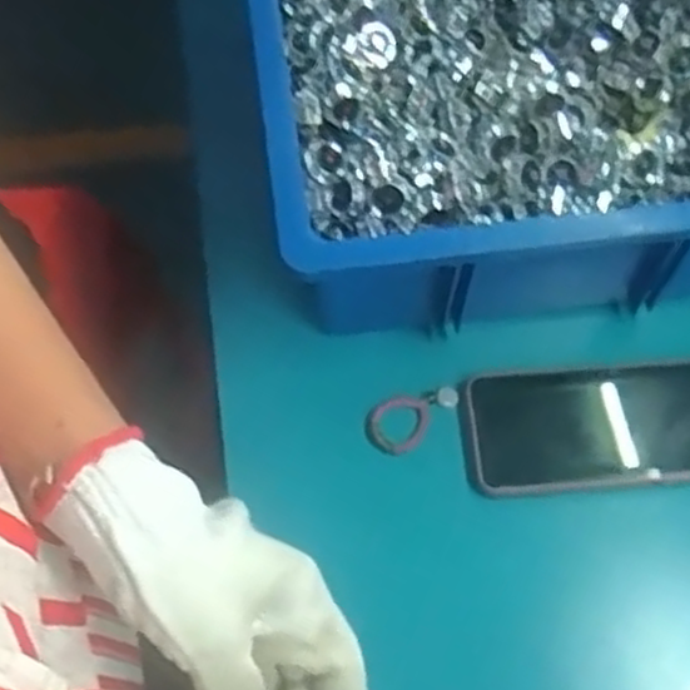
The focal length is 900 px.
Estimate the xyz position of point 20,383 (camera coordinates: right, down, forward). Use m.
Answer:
(-0.123, 0.016, 0.354)

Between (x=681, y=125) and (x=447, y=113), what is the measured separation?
0.564 ft

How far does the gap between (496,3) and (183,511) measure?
0.479 metres

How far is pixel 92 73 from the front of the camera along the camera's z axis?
1959 millimetres

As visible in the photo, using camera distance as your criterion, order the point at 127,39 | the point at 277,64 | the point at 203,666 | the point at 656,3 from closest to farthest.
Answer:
the point at 203,666
the point at 277,64
the point at 656,3
the point at 127,39

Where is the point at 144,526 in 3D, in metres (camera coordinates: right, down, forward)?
(-0.074, 0.068, 0.335)

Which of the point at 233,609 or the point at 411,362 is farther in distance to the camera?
the point at 411,362

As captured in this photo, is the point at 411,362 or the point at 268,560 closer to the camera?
the point at 268,560

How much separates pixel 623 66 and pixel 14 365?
0.451 m

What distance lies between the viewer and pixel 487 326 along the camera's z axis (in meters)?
0.594

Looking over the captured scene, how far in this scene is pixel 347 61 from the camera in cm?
58.8

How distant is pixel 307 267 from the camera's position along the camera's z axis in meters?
0.481

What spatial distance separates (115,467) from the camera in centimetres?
34.5

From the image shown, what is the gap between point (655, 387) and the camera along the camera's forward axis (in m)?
0.587

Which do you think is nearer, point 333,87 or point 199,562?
point 199,562

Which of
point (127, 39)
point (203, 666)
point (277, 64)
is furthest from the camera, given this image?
point (127, 39)

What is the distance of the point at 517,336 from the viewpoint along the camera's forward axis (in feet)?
2.017

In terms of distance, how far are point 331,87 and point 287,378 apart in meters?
0.198

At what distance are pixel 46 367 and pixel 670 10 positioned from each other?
1.592 ft

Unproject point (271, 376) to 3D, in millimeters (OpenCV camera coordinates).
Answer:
(-52, 24, 653)

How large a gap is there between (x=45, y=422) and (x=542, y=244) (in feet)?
0.909

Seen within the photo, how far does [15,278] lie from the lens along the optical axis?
1.238 ft

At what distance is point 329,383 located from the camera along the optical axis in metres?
0.636
